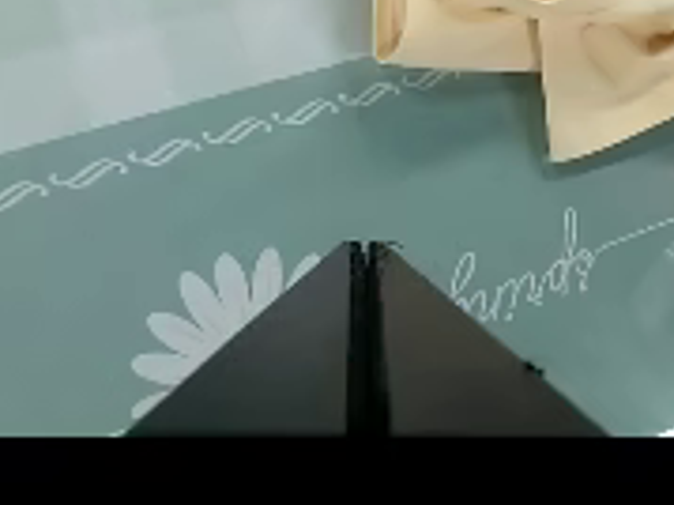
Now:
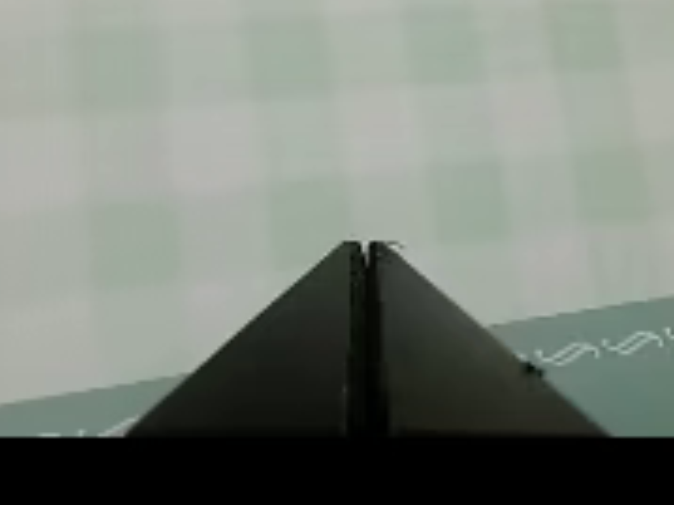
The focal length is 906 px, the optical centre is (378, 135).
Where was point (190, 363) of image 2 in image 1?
out of view
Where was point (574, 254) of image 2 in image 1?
[302, 17]
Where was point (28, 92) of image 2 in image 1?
out of view
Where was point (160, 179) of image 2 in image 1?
out of view
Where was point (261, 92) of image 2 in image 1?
out of view
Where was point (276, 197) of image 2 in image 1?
out of view
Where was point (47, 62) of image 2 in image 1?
out of view
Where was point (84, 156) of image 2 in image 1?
out of view
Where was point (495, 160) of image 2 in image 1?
out of view
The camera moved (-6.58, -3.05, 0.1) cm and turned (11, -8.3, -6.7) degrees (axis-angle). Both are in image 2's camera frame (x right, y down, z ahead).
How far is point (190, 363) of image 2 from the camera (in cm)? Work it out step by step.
Same point in image 1: out of view, so can't triangulate
Estimated depth ≈ 38.7 cm
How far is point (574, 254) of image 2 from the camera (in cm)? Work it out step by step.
Same point in image 1: (302, 17)
Lens distortion: small
Without the rotation = (302, 17) rotated by (-11, 8.3, 6.7) degrees = (438, 191)
Parallax in x = 438 - 574 = -136 px
Pixels from centre = 438 - 378 = 60 px
Depth = (focal length * move right - pixels from centre * move ahead) / parallax = (906 * (-6.58) - 60 * 0.1) / (-136) = (-5961.48 - 6) / (-136) = -5967.48 / (-136) = 43.9 cm
